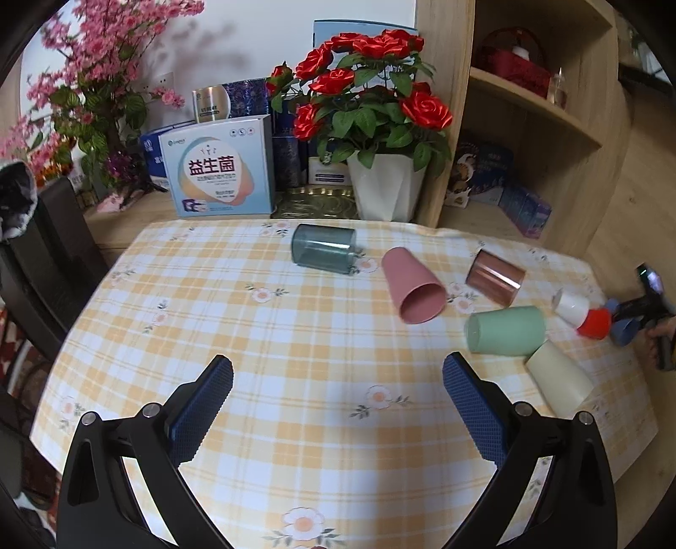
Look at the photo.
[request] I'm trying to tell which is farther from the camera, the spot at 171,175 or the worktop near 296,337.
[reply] The spot at 171,175.
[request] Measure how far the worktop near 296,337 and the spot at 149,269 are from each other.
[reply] 31.6 cm.
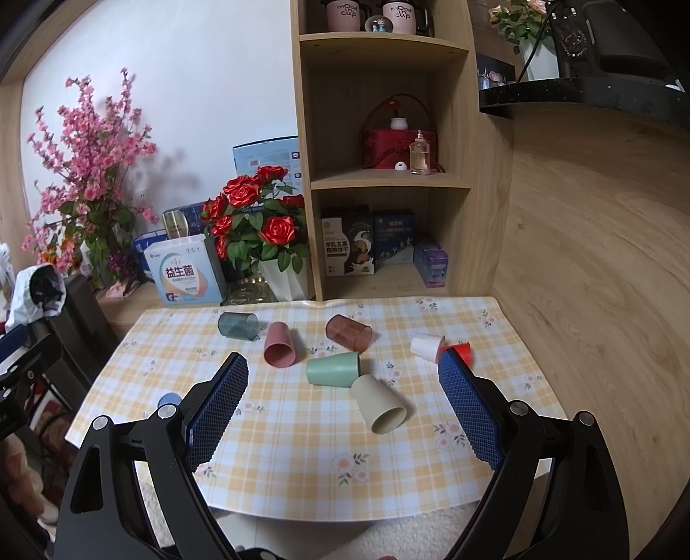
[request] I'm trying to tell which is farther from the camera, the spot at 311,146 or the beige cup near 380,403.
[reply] The spot at 311,146.
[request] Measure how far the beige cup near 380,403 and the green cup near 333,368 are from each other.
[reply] 11.8 cm.
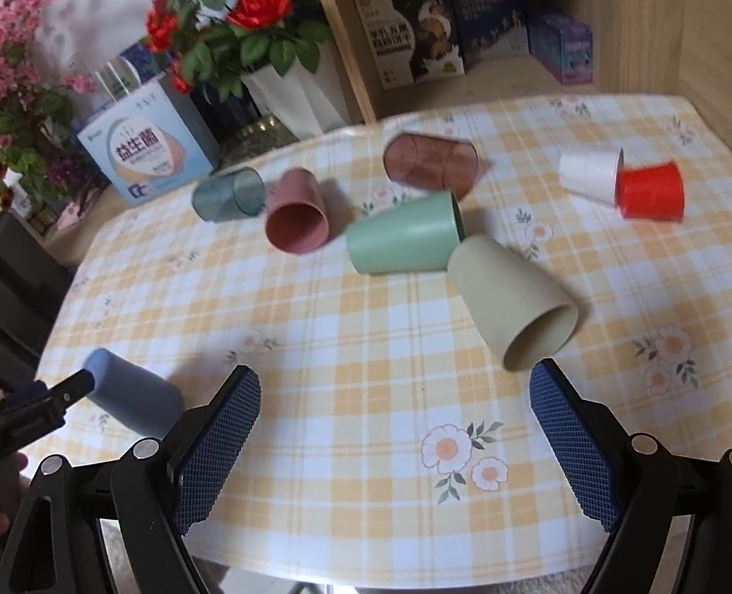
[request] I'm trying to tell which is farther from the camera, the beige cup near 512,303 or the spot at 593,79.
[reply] The spot at 593,79.
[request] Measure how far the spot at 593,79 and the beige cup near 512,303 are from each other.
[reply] 54.2 cm.
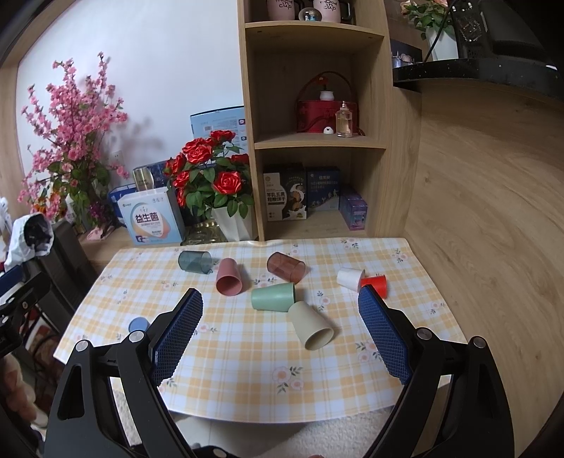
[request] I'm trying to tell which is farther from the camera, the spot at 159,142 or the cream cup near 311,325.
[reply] The spot at 159,142.
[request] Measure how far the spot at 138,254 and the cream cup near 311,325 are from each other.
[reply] 70.8 cm.
